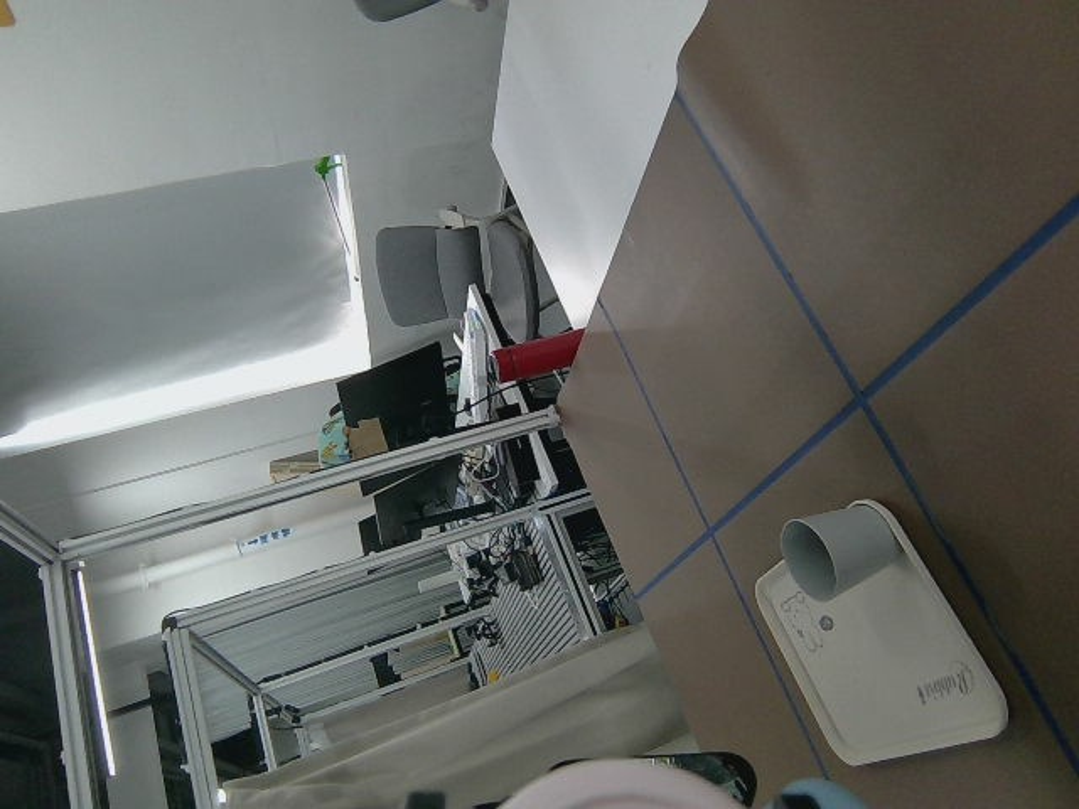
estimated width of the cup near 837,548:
66 mm
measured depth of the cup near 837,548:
677 mm
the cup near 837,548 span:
98 mm
